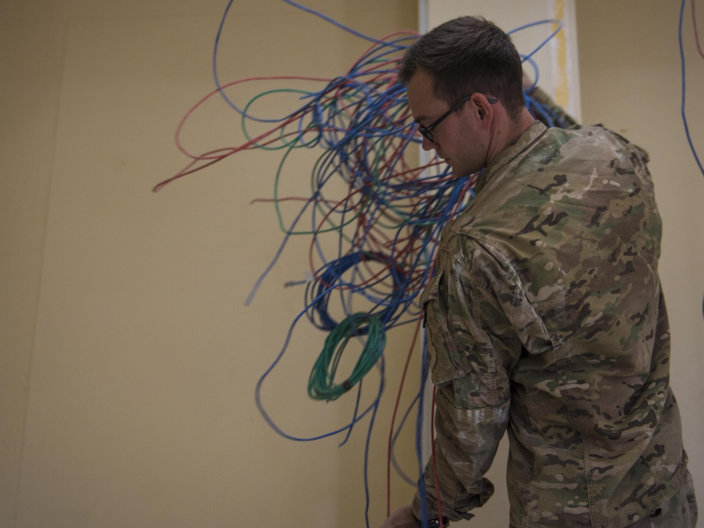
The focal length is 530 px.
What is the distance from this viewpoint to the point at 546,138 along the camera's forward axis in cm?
86

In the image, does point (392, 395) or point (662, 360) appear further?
point (392, 395)

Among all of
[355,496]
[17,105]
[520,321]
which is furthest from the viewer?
[17,105]

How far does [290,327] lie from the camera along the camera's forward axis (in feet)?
6.23

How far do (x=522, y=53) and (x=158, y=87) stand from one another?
1.34m

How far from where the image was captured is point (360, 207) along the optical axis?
4.61 ft

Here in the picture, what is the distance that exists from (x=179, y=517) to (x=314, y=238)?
1.09 meters

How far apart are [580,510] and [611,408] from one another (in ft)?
0.55

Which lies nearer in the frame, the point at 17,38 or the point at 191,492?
the point at 191,492

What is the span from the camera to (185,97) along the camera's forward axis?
6.72ft

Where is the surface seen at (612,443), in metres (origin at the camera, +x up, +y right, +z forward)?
(-0.27, 0.39, 0.81)

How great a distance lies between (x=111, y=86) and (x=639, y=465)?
6.96 ft

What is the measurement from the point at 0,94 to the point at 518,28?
199 centimetres

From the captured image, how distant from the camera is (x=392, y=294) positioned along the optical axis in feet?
4.47

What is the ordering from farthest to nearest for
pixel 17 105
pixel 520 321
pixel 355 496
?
pixel 17 105, pixel 355 496, pixel 520 321

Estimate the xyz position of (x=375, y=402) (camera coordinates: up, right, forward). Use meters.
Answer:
(-0.43, 0.07, 1.66)

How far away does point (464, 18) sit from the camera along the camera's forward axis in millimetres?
867

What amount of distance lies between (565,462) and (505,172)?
46cm

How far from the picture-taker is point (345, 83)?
1.32 m

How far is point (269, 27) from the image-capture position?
2.06 metres

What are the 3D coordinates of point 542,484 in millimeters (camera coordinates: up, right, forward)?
(-346, 298, 840)

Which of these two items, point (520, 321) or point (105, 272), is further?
point (105, 272)

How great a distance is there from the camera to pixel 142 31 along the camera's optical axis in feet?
6.90
